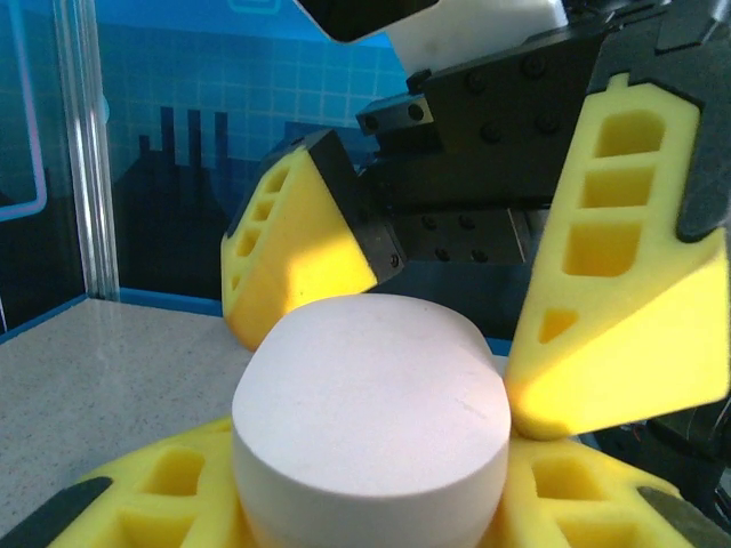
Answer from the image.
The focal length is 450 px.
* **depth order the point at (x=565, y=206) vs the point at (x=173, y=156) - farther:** the point at (x=173, y=156)
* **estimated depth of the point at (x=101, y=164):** 0.693 meters
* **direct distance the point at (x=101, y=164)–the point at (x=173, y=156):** 0.116 meters
